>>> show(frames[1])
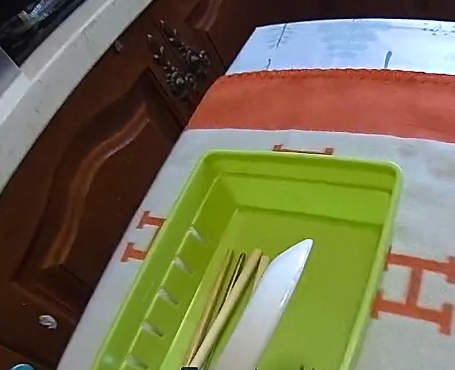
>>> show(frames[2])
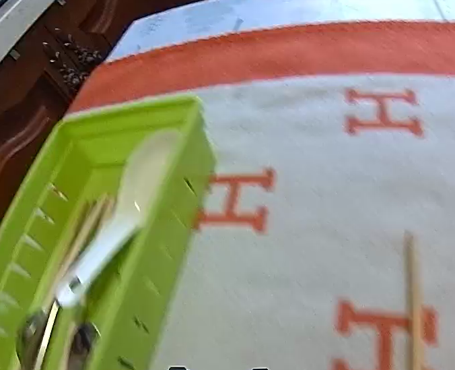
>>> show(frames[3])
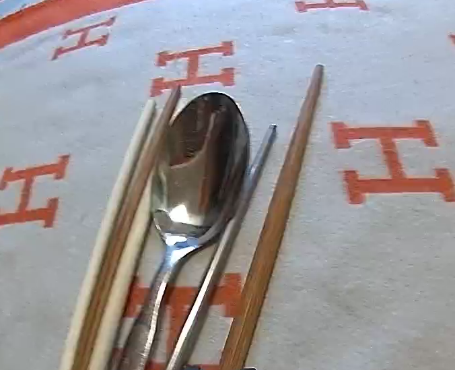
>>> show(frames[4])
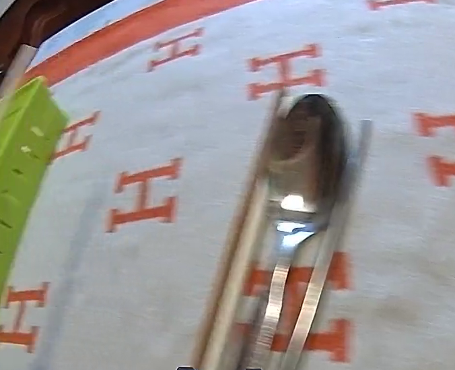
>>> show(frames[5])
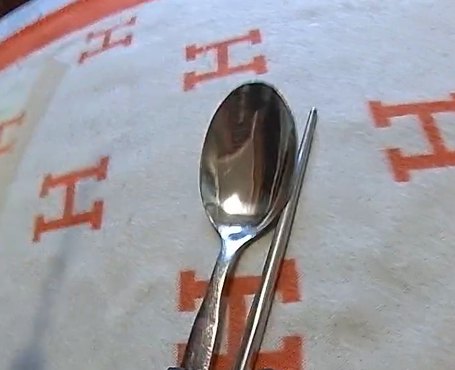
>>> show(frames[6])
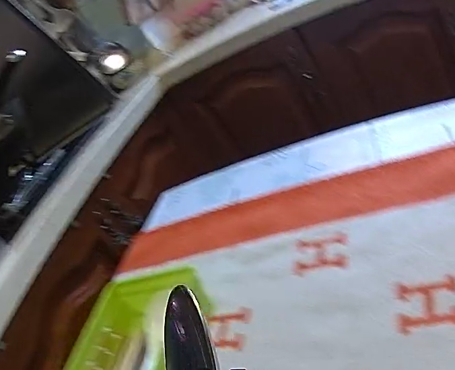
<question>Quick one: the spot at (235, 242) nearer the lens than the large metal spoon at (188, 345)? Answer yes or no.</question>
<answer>no</answer>
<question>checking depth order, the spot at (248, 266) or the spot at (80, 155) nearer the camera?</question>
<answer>spot at (248, 266)</answer>
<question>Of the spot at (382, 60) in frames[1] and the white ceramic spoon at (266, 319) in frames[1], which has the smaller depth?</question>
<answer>white ceramic spoon at (266, 319) in frames[1]</answer>
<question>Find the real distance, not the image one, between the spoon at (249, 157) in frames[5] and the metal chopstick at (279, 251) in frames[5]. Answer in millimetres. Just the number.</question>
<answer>37</answer>
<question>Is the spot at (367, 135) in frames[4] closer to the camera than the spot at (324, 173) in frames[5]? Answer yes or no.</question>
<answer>no</answer>
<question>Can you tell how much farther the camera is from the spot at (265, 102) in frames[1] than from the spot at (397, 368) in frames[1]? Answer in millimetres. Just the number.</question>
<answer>169</answer>
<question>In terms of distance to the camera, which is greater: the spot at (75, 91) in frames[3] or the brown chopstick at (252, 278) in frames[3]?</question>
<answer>spot at (75, 91) in frames[3]</answer>
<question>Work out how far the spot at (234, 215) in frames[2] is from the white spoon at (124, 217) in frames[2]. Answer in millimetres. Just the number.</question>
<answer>62</answer>
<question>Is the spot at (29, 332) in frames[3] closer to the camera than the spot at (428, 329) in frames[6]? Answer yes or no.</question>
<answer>yes</answer>
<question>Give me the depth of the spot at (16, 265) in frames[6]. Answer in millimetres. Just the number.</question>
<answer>512</answer>
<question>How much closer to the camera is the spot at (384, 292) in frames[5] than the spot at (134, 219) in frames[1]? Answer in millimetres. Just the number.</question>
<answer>183</answer>
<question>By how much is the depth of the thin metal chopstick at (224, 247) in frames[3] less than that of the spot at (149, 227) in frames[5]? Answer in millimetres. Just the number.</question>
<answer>27</answer>
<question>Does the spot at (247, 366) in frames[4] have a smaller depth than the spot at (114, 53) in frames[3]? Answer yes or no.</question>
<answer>yes</answer>
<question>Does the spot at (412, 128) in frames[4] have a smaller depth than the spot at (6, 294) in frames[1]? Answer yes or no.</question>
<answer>yes</answer>
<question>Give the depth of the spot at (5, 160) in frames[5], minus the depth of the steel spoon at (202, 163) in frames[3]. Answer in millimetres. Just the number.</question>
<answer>100</answer>
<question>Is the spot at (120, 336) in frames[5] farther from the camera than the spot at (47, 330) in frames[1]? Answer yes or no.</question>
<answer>no</answer>
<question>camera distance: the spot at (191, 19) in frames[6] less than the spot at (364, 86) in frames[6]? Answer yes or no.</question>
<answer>no</answer>
